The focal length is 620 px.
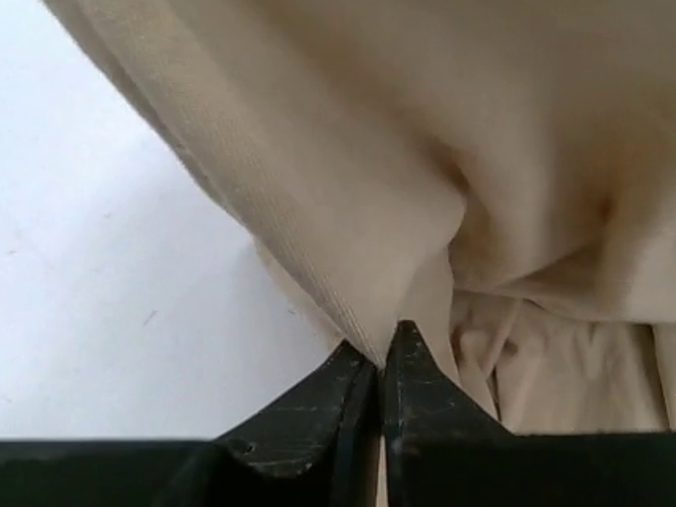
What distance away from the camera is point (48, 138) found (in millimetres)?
392

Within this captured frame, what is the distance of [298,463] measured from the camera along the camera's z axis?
67 millimetres

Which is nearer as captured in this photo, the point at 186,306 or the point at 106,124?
the point at 186,306

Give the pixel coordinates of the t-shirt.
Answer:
(531, 114)

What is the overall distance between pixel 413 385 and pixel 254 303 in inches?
9.80

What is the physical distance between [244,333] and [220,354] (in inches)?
0.67

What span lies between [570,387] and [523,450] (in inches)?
10.70

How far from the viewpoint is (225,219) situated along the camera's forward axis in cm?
35.3

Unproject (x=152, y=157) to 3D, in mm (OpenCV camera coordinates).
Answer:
(-106, -55, 371)

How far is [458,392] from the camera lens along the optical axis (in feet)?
0.313

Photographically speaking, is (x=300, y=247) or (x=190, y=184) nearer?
(x=300, y=247)

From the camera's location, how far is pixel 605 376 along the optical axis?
0.277m

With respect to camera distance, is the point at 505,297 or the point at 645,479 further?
the point at 505,297

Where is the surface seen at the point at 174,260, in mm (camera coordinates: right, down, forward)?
(-90, 4, 357)

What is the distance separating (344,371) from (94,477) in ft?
0.245

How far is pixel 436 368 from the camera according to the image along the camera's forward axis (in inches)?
4.21

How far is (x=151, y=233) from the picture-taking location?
36.3cm

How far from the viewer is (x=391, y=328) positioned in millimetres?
128
